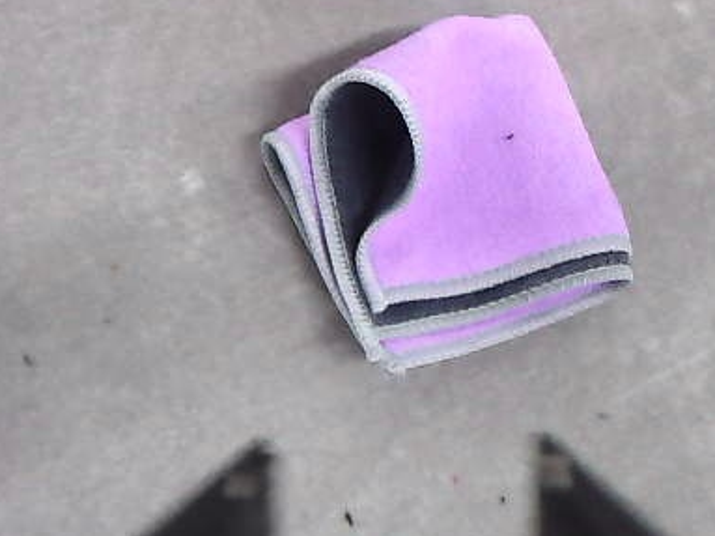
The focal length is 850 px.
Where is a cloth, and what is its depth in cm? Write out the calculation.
Position in the image: (439, 178)
Edges: (382, 50), (512, 336)
Size in pixels = sqrt((512 - 382)**2 + (336 - 50)**2) = 314 px
True size ~ 12.0 cm
Depth = focal length * true size / size in pixels = 850 * 12.0 / 314 = 32.5 cm
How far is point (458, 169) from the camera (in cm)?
32.8
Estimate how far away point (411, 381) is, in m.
0.329
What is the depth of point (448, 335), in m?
0.321
